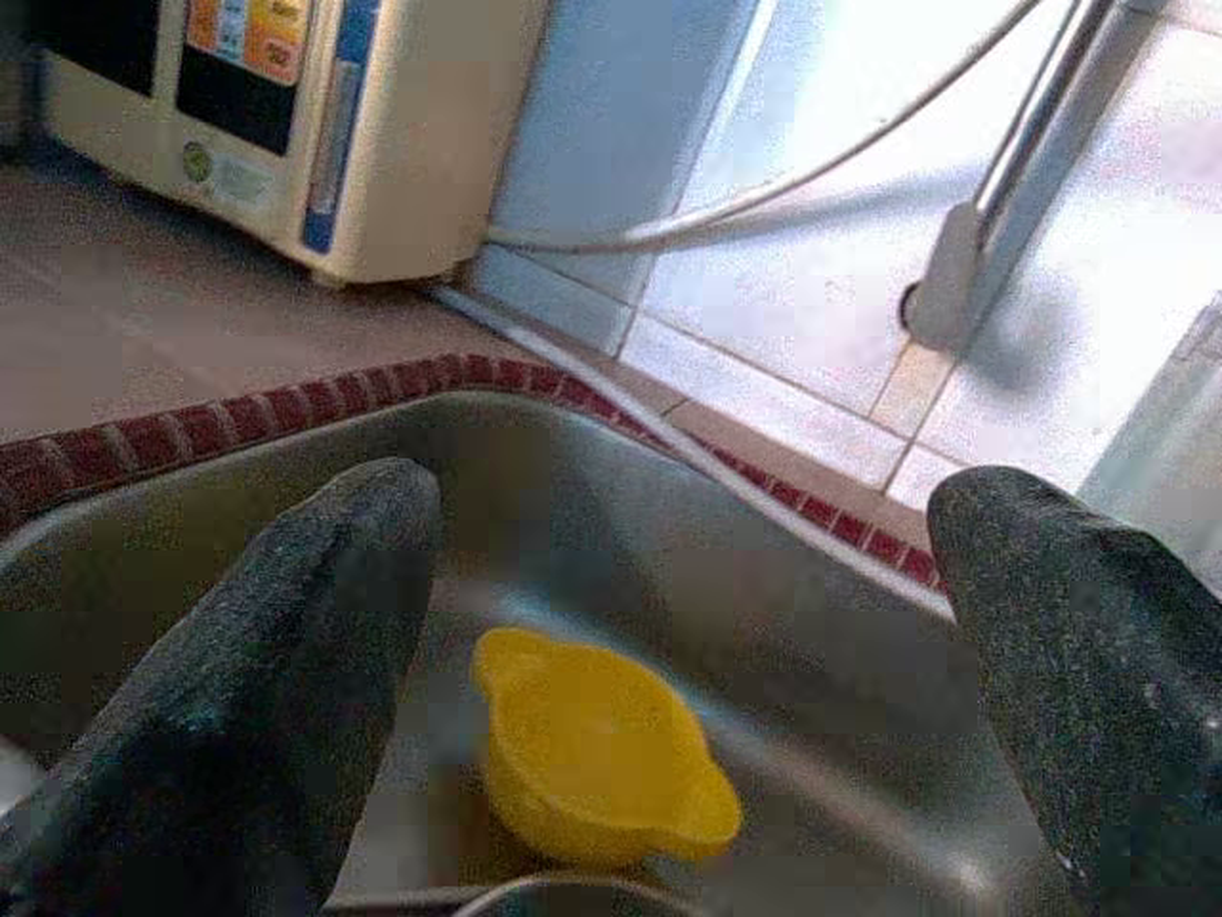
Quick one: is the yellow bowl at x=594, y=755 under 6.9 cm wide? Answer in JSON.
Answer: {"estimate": false}
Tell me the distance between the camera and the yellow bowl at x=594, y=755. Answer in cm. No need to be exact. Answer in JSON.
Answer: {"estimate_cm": 33}
